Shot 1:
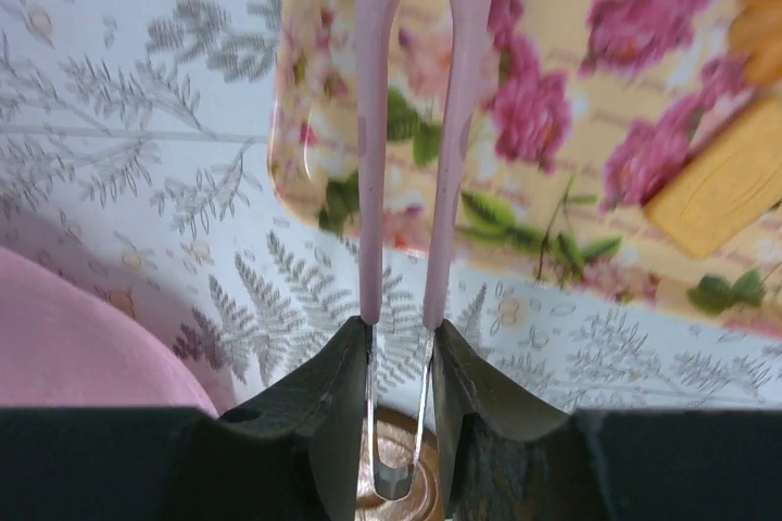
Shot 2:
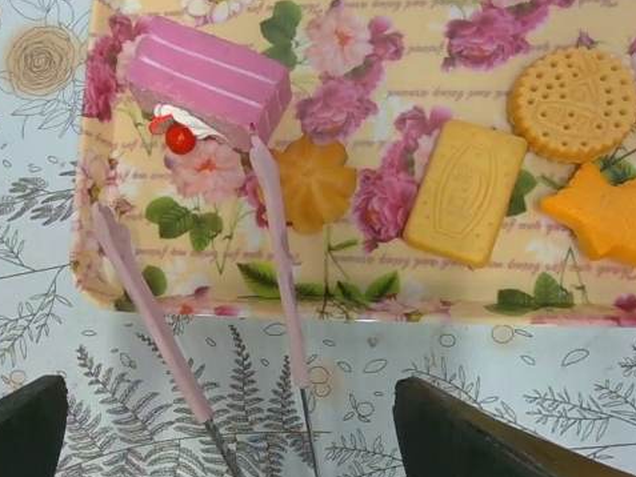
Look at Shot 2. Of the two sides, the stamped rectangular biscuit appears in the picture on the right.
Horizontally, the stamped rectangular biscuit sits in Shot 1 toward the right.
